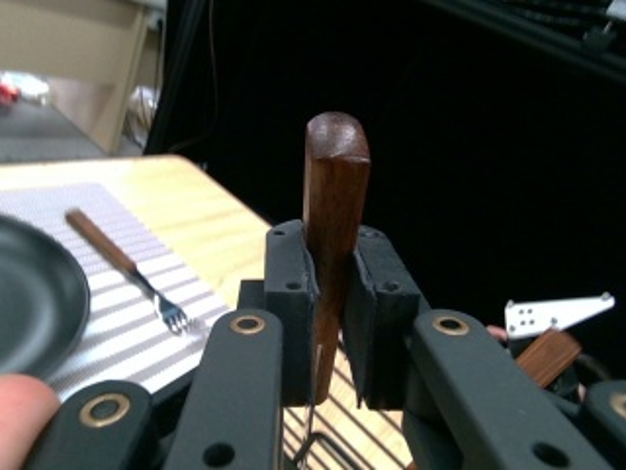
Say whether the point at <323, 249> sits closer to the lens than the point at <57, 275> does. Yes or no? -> Yes.
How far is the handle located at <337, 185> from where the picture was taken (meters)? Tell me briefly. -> Somewhere near 0.085 m.
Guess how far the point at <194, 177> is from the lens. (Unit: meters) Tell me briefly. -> The point at <194, 177> sits about 0.606 m away.
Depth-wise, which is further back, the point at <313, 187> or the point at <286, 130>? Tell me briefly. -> The point at <286, 130> is farther.
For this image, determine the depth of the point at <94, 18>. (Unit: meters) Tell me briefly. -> Depth: 1.527 m.
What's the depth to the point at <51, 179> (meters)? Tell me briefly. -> Looks like 0.453 m.
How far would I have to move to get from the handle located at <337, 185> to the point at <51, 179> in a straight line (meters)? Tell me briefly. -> Just about 0.475 m.
